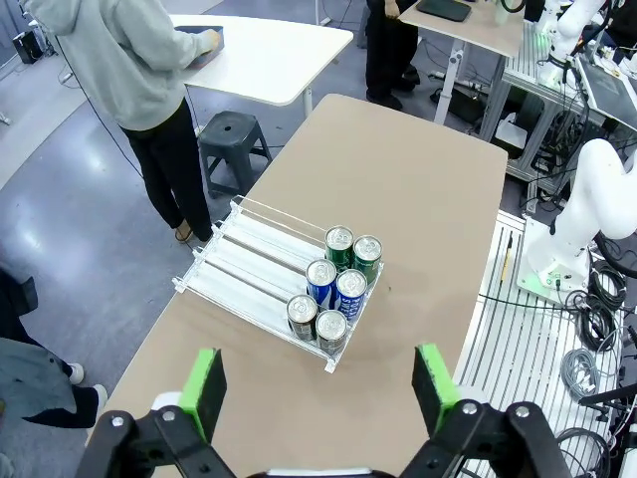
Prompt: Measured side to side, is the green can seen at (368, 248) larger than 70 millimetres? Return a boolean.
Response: False

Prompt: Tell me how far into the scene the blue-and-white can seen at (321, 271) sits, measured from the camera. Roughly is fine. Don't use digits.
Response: Six hundred three millimetres.

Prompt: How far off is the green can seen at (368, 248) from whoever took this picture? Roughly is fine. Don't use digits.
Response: Six hundred twenty-four millimetres.

